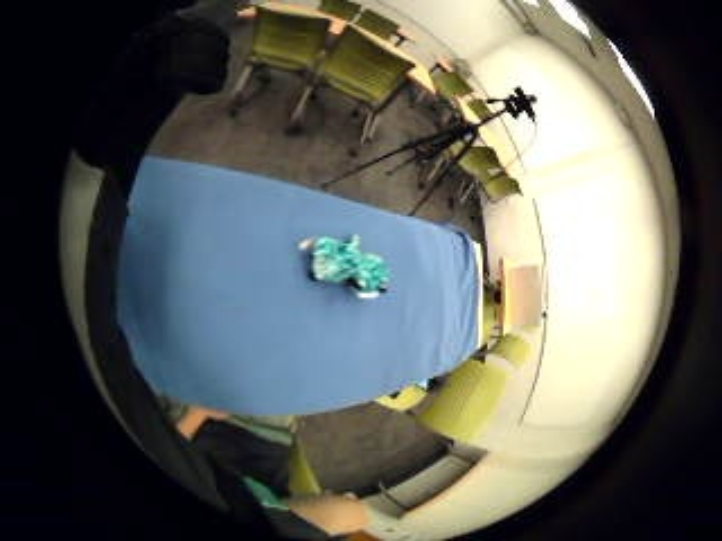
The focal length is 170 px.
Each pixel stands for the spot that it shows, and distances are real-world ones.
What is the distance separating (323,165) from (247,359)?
129.5cm

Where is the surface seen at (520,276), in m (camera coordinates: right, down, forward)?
(1.002, 0.105, 0.863)

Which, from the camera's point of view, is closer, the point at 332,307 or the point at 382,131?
the point at 332,307

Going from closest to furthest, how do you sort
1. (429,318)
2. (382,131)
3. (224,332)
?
(224,332) < (429,318) < (382,131)

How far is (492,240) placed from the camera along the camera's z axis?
2.34 m

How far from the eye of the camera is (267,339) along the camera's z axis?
0.25 meters

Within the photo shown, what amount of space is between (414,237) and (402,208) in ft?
3.82

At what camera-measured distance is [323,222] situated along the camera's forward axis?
33.2cm

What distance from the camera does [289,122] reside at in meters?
1.03

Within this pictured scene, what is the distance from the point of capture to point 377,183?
4.634 feet

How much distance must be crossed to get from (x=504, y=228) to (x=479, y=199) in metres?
0.70

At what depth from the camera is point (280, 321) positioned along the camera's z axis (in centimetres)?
26.5

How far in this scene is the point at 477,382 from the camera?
71.6 cm

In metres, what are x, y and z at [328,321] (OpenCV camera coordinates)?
(-0.073, 0.117, 0.310)

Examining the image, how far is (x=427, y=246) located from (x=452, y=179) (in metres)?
2.29

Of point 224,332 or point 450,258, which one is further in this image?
point 450,258

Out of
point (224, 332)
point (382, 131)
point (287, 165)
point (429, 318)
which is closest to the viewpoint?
point (224, 332)

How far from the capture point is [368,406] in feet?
3.90

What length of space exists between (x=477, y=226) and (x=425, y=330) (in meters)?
2.61

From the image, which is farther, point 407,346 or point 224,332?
point 407,346

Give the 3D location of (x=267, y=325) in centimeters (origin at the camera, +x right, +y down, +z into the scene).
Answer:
(-16.9, 11.2, 25.2)

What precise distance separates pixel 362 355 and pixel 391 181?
1.52 metres

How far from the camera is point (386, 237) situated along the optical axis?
412 millimetres
